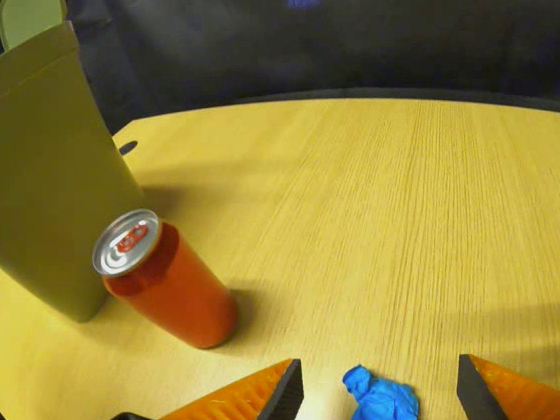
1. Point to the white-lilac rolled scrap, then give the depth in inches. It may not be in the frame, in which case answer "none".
none
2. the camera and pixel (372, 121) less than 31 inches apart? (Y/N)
Y
